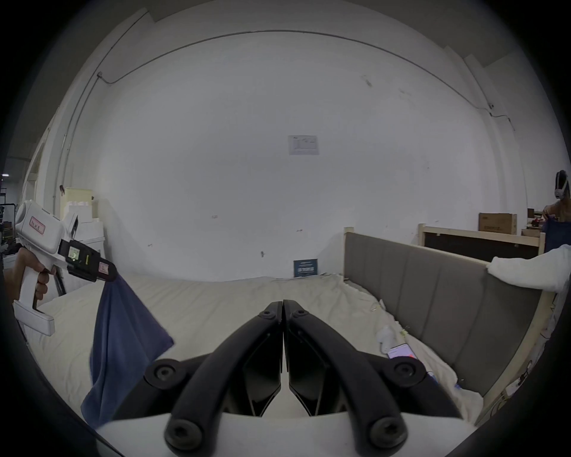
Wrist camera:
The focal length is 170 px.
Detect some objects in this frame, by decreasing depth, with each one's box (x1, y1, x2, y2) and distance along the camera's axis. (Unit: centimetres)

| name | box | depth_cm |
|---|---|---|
| dark blue box | [294, 259, 318, 277] | 120.8 |
| smartphone | [388, 343, 417, 359] | 34.4 |

